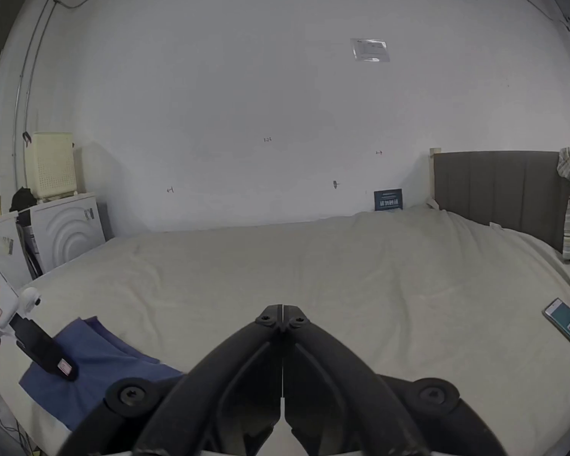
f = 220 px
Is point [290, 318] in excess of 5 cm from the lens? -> Yes
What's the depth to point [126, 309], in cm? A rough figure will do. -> 43 cm.
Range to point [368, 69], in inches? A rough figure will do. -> Point [368, 69] sits about 37 in away.
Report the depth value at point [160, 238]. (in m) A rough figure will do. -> It's roughly 1.03 m from the lens.
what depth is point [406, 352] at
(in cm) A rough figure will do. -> Approximately 27 cm.
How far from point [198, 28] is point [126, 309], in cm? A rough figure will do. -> Somewhere around 155 cm.
